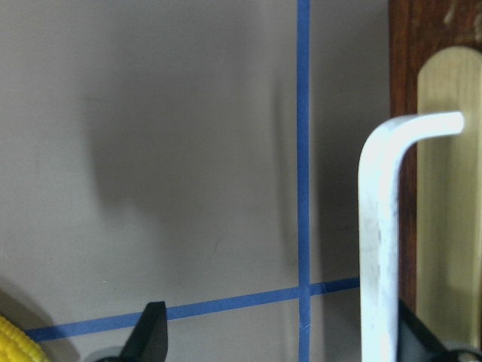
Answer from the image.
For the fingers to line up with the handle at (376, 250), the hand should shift 1.5 inches to the right.
